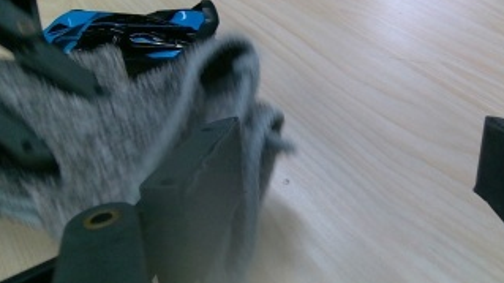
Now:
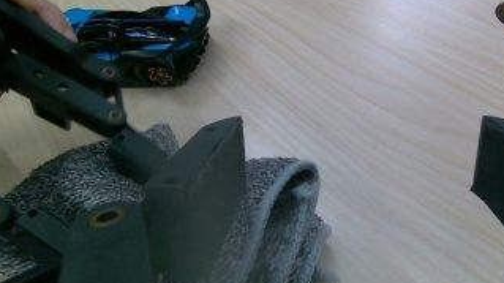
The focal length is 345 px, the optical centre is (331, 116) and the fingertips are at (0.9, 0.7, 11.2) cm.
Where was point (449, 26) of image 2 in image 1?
[464, 36]
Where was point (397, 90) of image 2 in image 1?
[411, 105]
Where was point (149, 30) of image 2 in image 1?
[155, 36]
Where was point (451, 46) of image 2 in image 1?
[466, 59]
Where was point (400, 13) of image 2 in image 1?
[414, 22]
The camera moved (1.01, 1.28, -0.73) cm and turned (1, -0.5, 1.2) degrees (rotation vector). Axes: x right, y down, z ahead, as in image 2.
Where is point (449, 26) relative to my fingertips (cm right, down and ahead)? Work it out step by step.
Match in image 1: (464, 36)
Lens distortion: small
With the camera's turn undone = (464, 36) rotated by (-1, 0.5, -1.2) degrees = (465, 39)
Disparity in x = 465 - 449 = 16 px
Pixels from centre = 465 - 331 = 134 px
Depth = (focal length × move right - pixels from centre × move ahead) / disparity = (345 × 1.01 - 134 × (-0.73)) / 16 = (348.45 - (-97.82)) / 16 = 446.27 / 16 = 27.9 cm
Right of the camera = (x - centre x) × depth / focal length = (449 - 331) × 27.9 / 345 = 9.5 cm
Down from the camera = (y - centre y) × depth / focal length = (26 - 116) × 27.9 / 345 = -7.3 cm
Offset = (right, down, depth) - fingertips = (9.5, -7.3, 27.9) - (0.9, 0.7, 11.2) = (8.6, -8.0, 16.7) cm
Would closing now pinch that exact spot? no
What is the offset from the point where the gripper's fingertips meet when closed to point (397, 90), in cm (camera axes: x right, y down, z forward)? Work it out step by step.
Match in image 1: (411, 105)
Lens distortion: small
With the camera's turn undone = (411, 105) rotated by (-1, 0.5, -1.2) degrees = (414, 109)
Disparity in y = 109 - 90 = 19 px
Pixels from centre = 109 - 116 = -7 px
Depth = (focal length × move down - pixels from centre × move ahead) / disparity = (345 × 1.28 - (-7) × (-0.73)) / 19 = (441.6 - 5.11) / 19 = 436.49 / 19 = 23.0 cm
Right of the camera = (x - centre x) × depth / focal length = (397 - 331) × 23.0 / 345 = 4.4 cm
Down from the camera = (y - centre y) × depth / focal length = (90 - 116) × 23.0 / 345 = -1.7 cm
Offset = (right, down, depth) - fingertips = (4.4, -1.7, 23.0) - (0.9, 0.7, 11.2) = (3.5, -2.4, 11.8) cm
Would closing now pinch that exact spot? no
